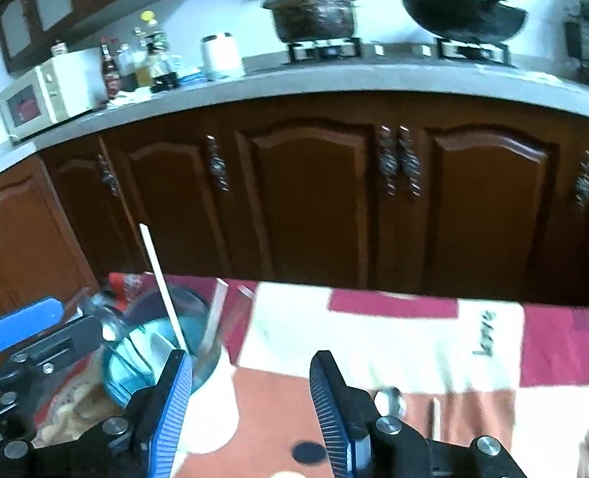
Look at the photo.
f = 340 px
the spot at pixel (295, 407) depth from viewpoint (millimetres)	343
the spot at pixel (157, 470) depth value (millimetres)	63
the spot at pixel (487, 459) → the spot at pixel (207, 69) length (millimetres)	973
the spot at pixel (487, 459) camera range (millimetres)	63
nearest pick (the spot at pixel (207, 69), the spot at pixel (394, 317))	spot at pixel (394, 317)
closer to camera (the spot at pixel (450, 68) vs the spot at pixel (116, 66))	spot at pixel (450, 68)
Euclidean the spot at pixel (116, 66)–the spot at pixel (450, 68) (millimetres)	1123
Distance (the spot at pixel (394, 317), the spot at pixel (157, 470)) (millimetres)	354
